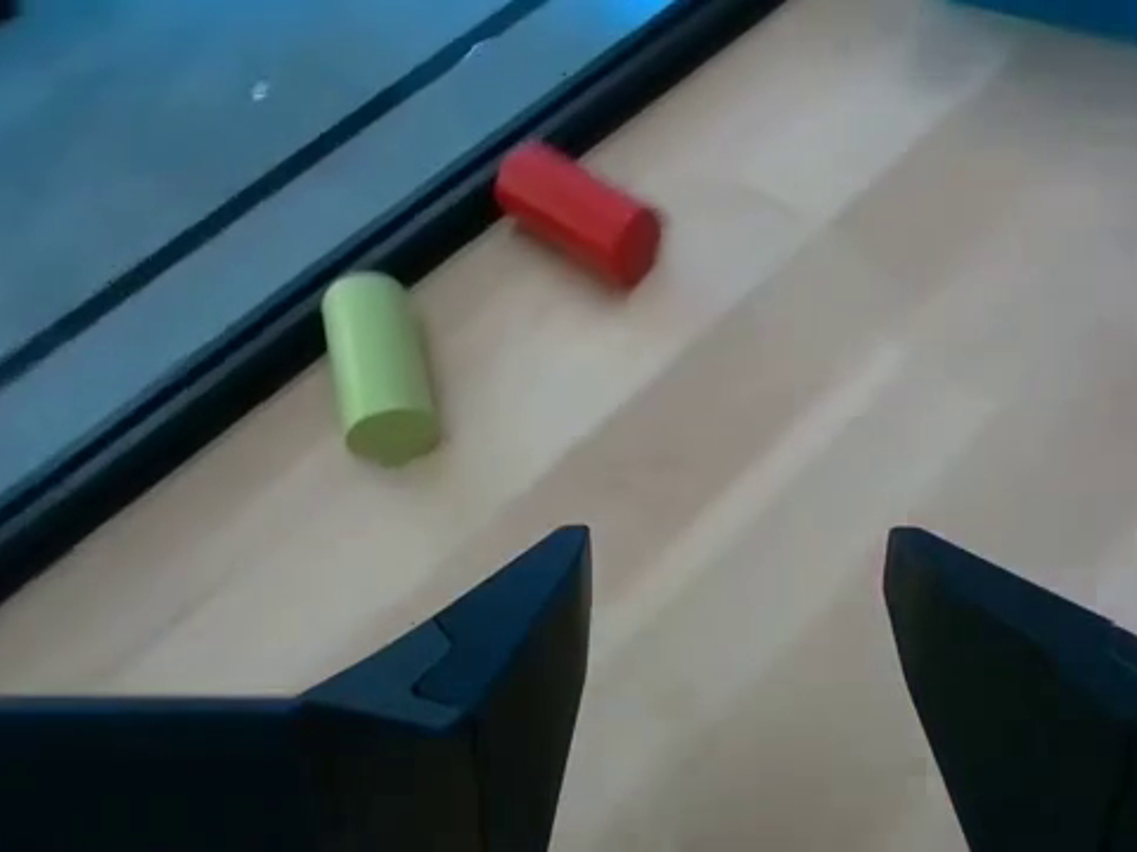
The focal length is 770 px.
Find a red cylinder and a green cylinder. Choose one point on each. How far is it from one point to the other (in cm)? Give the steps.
Red cylinder: at (579, 214), depth ≈ 26.9 cm
Green cylinder: at (380, 368), depth ≈ 24.6 cm
Gap across the image ≈ 8.3 cm
Depth gap = 26.9 - 24.6 = 2.3 cm
Total distance = √(gap across the image² + depth gap²) = √(8.3² + 2.3²) = 8.6 cm
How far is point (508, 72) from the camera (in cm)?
152.5
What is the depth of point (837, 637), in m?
0.216
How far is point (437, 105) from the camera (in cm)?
150.3
